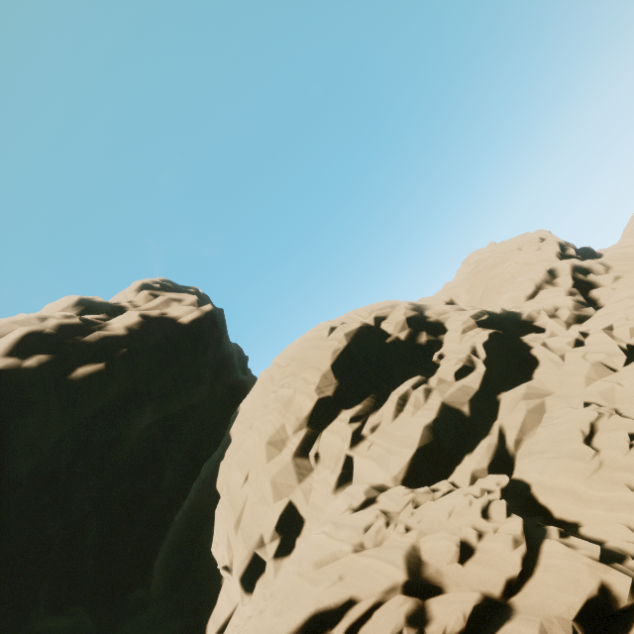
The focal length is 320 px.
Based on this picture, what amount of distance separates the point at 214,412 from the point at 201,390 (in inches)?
90.7

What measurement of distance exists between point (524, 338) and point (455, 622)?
17.2 m

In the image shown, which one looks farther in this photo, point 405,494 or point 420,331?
point 420,331

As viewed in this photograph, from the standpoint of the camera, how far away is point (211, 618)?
13203mm

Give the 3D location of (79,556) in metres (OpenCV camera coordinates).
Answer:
(-12.50, 12.61, 16.70)

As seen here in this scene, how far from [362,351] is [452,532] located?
10.00m

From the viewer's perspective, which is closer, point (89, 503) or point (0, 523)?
point (0, 523)

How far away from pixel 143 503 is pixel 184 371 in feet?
33.9

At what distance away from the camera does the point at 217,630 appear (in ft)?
42.0

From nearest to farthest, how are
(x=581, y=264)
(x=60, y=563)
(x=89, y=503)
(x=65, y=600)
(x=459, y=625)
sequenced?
1. (x=459, y=625)
2. (x=65, y=600)
3. (x=60, y=563)
4. (x=89, y=503)
5. (x=581, y=264)

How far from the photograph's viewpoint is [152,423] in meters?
24.2

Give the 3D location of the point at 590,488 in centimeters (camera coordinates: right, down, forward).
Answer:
(780, 489, 902)

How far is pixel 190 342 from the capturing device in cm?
2994

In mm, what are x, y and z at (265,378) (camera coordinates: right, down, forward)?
(-3339, 4053, 20750)

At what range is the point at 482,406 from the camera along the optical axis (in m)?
14.5

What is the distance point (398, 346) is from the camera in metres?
18.4

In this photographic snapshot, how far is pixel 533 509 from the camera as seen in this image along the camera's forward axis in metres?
9.44

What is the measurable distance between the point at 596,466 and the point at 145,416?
1025 inches

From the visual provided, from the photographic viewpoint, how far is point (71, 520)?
1775 centimetres

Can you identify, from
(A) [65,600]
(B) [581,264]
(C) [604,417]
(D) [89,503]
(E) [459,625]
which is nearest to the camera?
(E) [459,625]

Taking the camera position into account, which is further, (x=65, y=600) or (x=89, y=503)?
(x=89, y=503)

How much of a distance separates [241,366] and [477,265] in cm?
3855

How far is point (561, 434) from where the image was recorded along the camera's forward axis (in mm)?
11062
